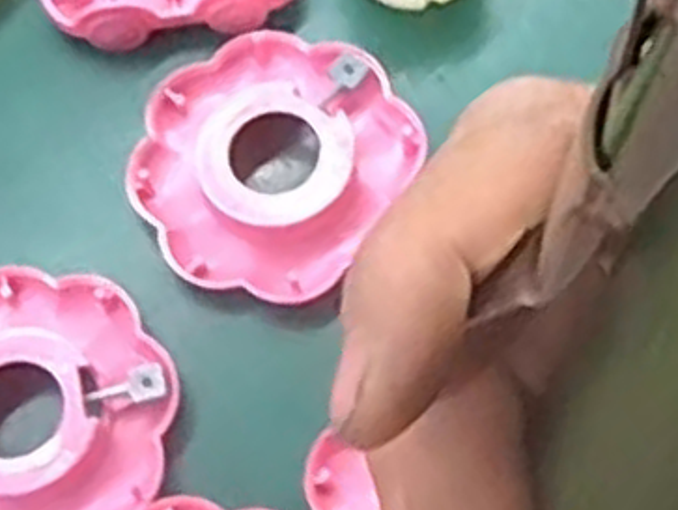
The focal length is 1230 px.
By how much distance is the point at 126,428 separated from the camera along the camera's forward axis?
34.7 centimetres

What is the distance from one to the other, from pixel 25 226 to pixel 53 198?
1.3cm

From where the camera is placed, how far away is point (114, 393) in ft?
1.143

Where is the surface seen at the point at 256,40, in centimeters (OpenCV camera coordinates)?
(-2.6, -6.7, 38.2)

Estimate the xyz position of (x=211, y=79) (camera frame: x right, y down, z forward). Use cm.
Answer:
(-4.0, -5.5, 38.4)

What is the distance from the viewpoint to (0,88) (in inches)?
15.63

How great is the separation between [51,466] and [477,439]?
0.662ft

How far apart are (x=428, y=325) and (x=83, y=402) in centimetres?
21.7

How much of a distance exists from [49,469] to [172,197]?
91mm

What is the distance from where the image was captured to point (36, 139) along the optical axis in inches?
15.41

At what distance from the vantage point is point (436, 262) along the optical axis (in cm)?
14.2

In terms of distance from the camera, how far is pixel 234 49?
0.382 m

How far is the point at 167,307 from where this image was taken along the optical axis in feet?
1.221

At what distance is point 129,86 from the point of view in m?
0.400

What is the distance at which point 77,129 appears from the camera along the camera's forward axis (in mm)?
394

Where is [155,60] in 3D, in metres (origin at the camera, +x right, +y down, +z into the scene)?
(-0.060, -0.064, 0.402)
